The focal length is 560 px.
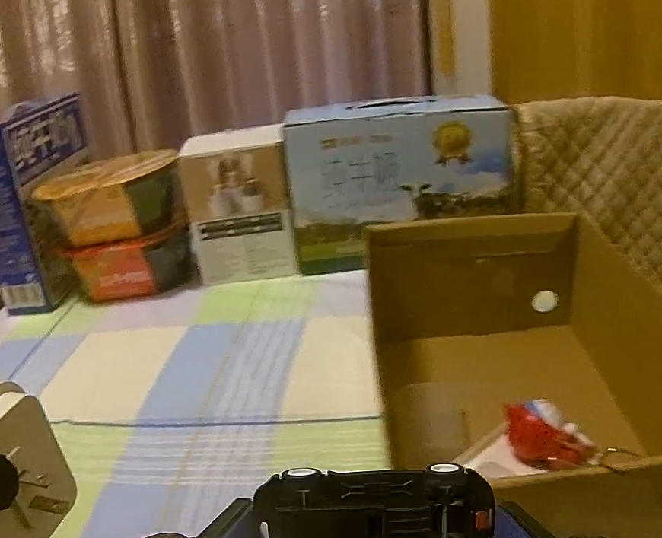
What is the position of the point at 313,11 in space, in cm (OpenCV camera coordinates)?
(-5.7, -73.0, 149.4)

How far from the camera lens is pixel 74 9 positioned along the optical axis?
4.991 ft

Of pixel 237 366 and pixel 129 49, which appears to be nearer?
pixel 237 366

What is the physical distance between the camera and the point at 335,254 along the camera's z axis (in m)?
0.739

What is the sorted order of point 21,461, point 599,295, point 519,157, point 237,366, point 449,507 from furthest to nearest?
1. point 519,157
2. point 237,366
3. point 599,295
4. point 21,461
5. point 449,507

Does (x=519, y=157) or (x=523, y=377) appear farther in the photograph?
(x=519, y=157)

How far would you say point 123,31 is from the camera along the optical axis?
58.72 inches

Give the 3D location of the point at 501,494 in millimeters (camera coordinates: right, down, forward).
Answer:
(76, 99, 233)

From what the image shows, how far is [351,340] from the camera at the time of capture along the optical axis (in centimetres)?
60.1

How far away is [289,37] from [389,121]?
1.030 meters

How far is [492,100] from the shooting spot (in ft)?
2.305

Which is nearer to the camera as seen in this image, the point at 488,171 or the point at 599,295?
the point at 599,295

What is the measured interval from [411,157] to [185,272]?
340 mm

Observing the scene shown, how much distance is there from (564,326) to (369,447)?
0.262 m

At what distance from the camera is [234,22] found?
1566 mm

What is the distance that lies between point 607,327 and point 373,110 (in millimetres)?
388

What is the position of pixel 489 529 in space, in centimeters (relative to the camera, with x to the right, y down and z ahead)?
(3.9, 6.3, 12.6)

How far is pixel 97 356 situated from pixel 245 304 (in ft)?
0.637

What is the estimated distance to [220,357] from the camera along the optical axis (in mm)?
605

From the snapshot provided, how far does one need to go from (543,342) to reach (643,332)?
15.6 centimetres

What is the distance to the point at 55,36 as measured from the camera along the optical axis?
1.554m

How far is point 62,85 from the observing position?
1617mm

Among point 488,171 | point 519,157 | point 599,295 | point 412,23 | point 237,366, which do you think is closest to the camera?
point 599,295
